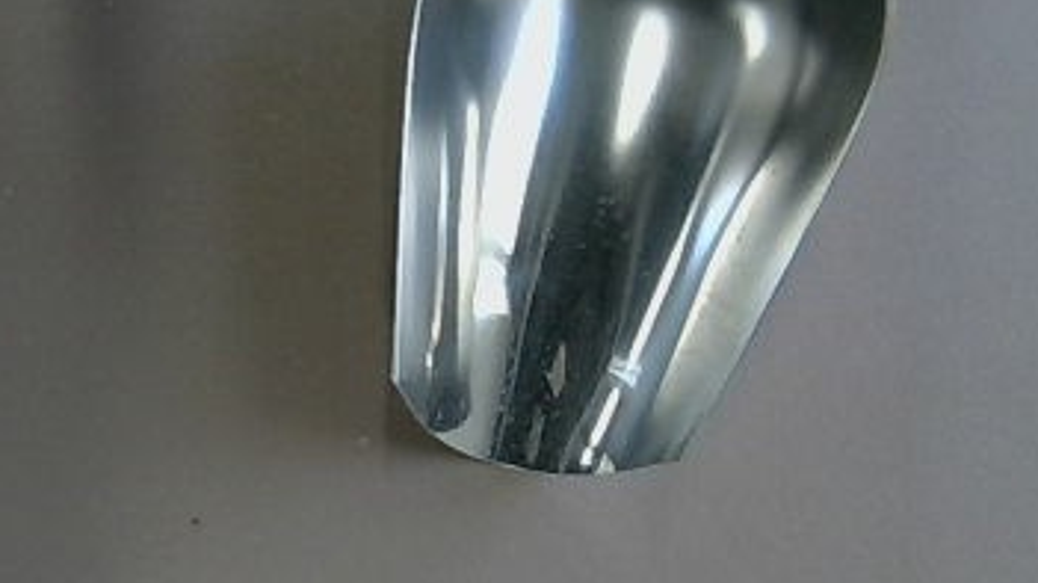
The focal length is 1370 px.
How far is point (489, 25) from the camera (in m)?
0.291
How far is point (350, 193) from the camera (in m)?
0.317
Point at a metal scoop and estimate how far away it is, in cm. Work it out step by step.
Pixel: (655, 4)
Endpoints: (409, 79), (857, 119)
Apparent size = √((857 - 409)² + (119 - 79)²) = 450 px
Physical size ≈ 9.8 cm
Depth = focal length · physical size / apparent size = 1370 · 9.8 / 450 = 29.8 cm
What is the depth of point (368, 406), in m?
0.319
